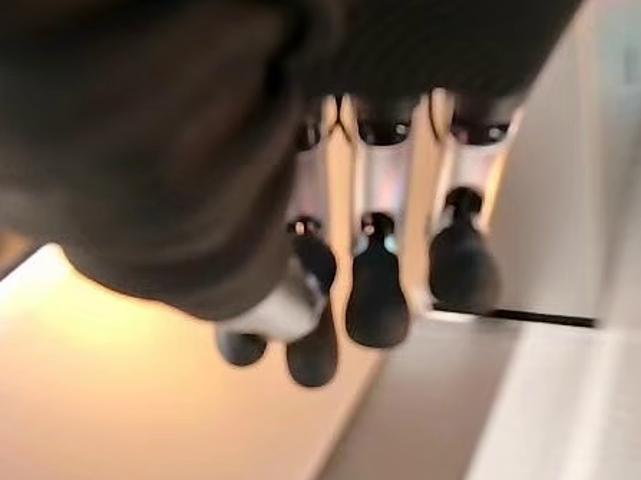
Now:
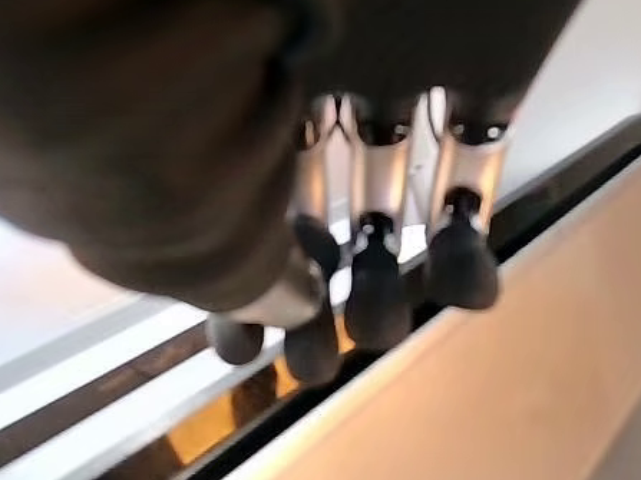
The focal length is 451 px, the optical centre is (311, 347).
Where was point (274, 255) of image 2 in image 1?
on the gripper
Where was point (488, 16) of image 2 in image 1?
on the gripper
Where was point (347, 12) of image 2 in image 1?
on the gripper
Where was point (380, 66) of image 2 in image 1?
on the gripper
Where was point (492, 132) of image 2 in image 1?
on the gripper
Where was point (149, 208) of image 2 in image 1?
on the gripper
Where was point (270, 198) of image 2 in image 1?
on the gripper
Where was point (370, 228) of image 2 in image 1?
on the gripper
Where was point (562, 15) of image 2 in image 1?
on the gripper
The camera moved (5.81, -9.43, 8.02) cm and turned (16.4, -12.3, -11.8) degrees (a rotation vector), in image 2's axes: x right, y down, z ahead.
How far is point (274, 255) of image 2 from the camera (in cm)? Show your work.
In image 1: it moves with the camera, so can't triangulate
Estimated depth ≈ 7.9 cm
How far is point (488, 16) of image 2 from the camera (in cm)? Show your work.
In image 1: it moves with the camera, so can't triangulate
Estimated depth ≈ 6.8 cm
